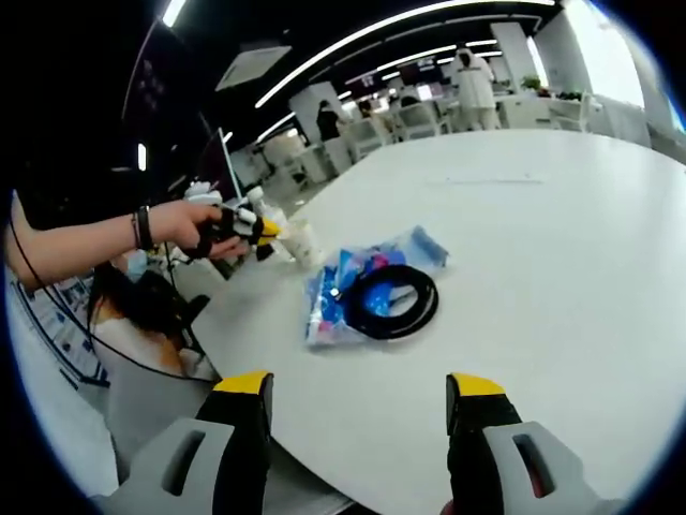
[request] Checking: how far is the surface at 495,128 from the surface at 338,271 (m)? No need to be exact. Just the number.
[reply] 2.8
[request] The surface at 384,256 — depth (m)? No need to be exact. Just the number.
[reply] 0.3
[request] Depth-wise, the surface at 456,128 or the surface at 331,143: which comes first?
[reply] surface at 456,128
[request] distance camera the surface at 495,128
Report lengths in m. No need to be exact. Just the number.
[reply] 1.9
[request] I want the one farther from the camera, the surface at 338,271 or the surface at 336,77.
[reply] surface at 336,77
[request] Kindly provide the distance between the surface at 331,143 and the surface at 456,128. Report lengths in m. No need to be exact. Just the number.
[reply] 1.8
